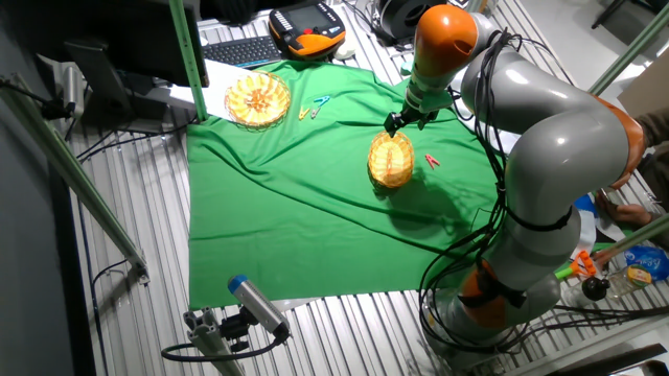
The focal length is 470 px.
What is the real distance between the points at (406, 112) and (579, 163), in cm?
58.0
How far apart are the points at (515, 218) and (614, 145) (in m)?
0.20
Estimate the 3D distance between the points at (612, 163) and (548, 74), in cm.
20.2
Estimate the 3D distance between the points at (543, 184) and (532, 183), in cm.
1.5
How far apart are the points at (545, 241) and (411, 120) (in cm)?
53.4
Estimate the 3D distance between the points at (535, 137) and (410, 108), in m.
0.51
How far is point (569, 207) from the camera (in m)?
0.75
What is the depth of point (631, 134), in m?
0.71
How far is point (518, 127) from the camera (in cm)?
84.4
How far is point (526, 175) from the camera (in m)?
0.72
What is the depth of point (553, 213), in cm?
74.9
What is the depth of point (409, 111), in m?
1.21
